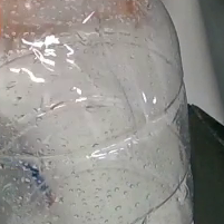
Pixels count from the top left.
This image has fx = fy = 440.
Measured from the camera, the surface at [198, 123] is 12.5 cm away.
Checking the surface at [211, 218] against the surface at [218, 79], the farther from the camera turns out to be the surface at [218, 79].
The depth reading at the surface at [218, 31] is 39.8 cm.
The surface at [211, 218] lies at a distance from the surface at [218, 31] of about 31.1 cm.
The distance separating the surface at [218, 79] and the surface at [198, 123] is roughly 31.1 cm.
